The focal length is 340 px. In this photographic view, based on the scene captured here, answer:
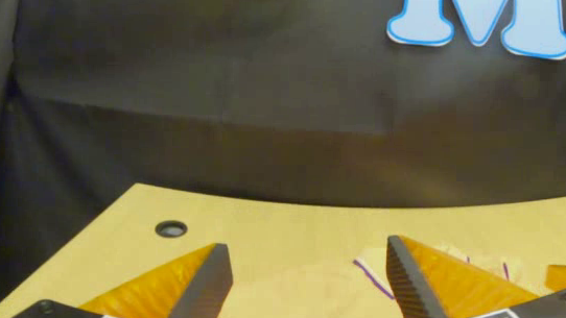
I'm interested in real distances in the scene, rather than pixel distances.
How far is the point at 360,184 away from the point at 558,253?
1.440ft

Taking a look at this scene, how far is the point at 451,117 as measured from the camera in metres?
0.583

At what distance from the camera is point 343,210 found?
659 millimetres

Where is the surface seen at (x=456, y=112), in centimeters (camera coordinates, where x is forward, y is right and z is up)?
(57.7, 33.5, 9.2)

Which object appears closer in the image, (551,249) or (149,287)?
(149,287)

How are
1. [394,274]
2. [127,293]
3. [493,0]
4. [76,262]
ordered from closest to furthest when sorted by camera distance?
[127,293]
[394,274]
[76,262]
[493,0]

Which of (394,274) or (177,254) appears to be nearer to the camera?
(394,274)

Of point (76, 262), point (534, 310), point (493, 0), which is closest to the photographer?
point (534, 310)

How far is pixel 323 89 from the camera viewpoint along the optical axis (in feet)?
1.950

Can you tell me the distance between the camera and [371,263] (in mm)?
490

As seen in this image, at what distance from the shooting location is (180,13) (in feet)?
1.888

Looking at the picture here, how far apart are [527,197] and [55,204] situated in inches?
47.60

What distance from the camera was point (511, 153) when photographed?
60.0cm

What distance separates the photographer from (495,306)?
83mm

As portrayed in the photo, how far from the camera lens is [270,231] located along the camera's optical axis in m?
0.582

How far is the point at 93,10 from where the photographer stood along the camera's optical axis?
59.2cm

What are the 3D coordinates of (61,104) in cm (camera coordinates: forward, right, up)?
(67.0, -53.8, 11.8)

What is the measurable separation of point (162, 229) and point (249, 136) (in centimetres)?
25.8

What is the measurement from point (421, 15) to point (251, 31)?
32.1cm

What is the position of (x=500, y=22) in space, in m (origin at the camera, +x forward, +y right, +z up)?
(0.492, 0.422, 0.281)

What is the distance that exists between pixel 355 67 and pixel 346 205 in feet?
1.036

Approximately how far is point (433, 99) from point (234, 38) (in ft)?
1.318

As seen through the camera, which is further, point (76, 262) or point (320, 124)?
point (320, 124)
